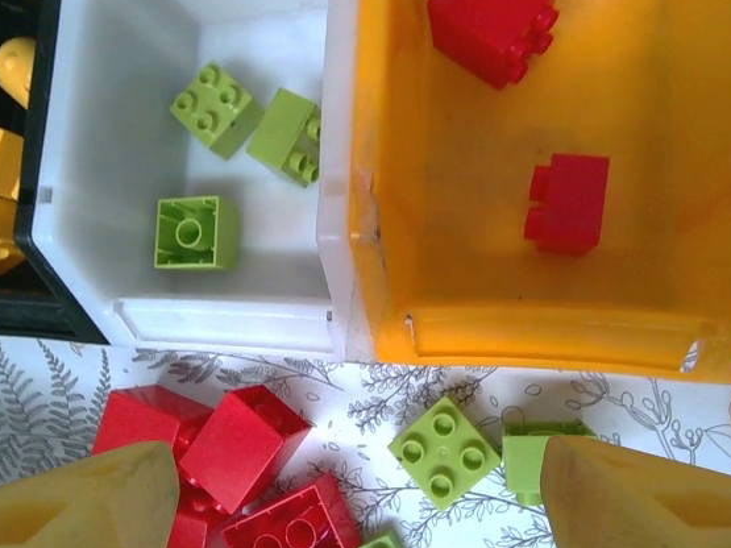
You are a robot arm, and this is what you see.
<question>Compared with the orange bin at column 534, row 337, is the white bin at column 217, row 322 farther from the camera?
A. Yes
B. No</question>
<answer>A. Yes</answer>
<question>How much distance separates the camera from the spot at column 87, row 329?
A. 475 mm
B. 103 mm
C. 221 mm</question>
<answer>C. 221 mm</answer>
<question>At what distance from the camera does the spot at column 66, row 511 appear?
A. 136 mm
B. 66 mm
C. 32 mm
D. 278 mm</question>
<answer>B. 66 mm</answer>
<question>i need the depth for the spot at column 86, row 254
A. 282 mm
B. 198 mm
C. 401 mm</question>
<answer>B. 198 mm</answer>
